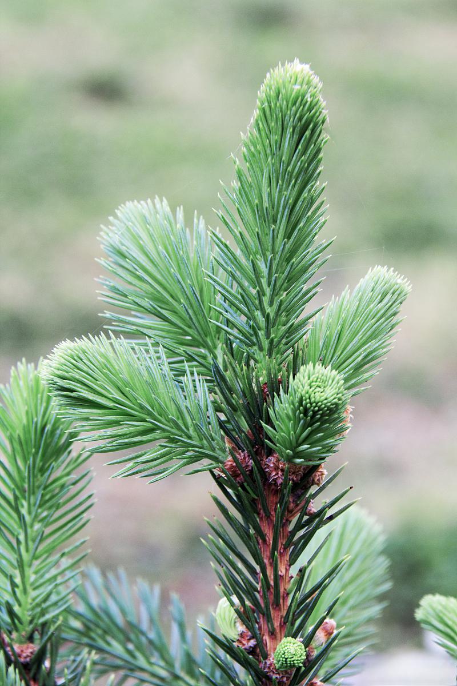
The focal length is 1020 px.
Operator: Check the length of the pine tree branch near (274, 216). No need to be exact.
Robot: Approximately 0.07 metres.
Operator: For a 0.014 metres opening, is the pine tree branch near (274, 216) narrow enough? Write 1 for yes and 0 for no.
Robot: 0
